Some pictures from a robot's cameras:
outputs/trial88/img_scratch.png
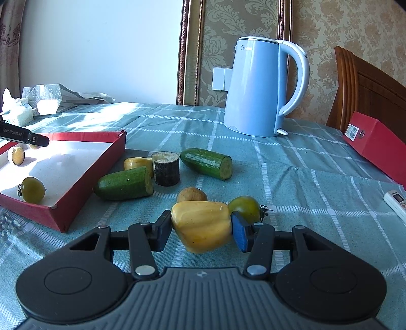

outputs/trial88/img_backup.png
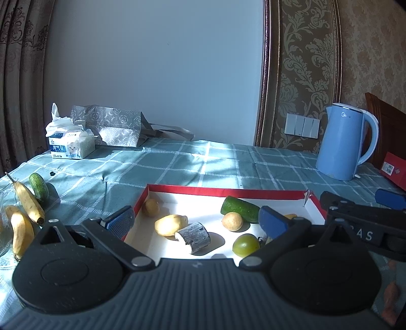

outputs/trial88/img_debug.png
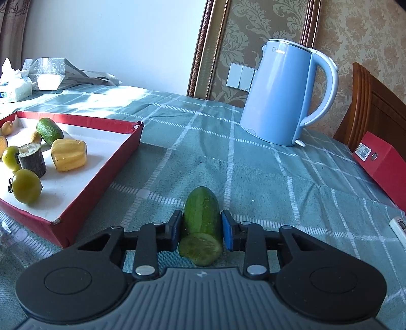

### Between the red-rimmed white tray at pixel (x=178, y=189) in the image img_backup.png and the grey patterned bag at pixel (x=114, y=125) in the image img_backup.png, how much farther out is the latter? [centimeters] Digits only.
24.8

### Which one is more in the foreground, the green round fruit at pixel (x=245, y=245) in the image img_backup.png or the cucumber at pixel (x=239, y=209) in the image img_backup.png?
green round fruit

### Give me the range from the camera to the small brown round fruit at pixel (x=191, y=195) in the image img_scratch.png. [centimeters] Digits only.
18.9

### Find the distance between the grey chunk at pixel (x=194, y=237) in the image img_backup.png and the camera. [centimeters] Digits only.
21.8

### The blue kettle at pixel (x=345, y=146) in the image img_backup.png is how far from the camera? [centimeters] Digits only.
44.9

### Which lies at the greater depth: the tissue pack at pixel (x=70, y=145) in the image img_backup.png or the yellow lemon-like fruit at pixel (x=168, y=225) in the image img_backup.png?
tissue pack

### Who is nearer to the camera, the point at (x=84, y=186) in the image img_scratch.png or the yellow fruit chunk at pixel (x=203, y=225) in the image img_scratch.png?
yellow fruit chunk at pixel (x=203, y=225) in the image img_scratch.png

